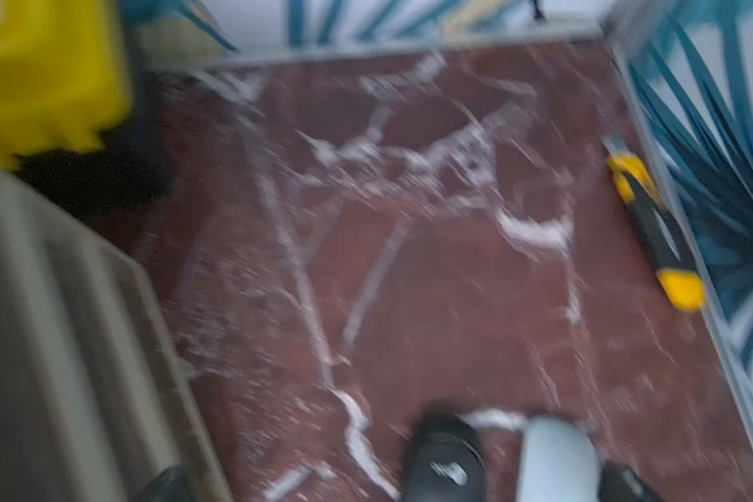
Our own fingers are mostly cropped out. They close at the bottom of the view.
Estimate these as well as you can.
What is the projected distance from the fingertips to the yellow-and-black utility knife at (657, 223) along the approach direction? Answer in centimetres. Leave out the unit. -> 30.6
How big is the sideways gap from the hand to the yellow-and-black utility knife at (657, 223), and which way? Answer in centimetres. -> right by 22.7
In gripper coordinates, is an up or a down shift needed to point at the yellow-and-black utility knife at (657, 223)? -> down
